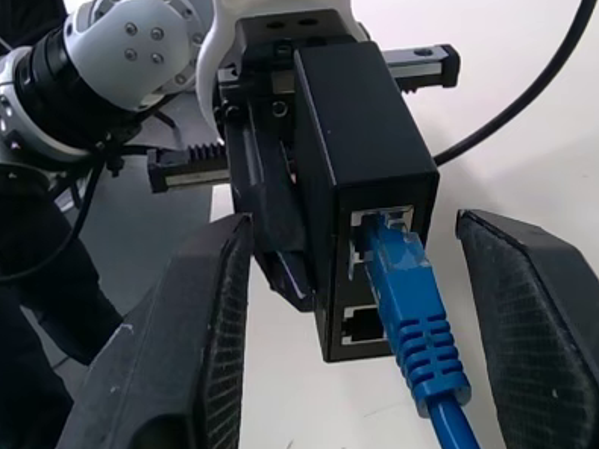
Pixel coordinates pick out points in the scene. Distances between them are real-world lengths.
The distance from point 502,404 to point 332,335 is 5.0 centimeters.
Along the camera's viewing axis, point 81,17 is 25.6 centimeters out.
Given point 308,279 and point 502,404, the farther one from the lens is point 308,279.
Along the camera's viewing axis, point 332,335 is 13.3 centimeters out.
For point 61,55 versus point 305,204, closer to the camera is point 305,204.
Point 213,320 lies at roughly 6.8 centimeters from the camera.
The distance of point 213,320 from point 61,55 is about 23.8 centimeters.
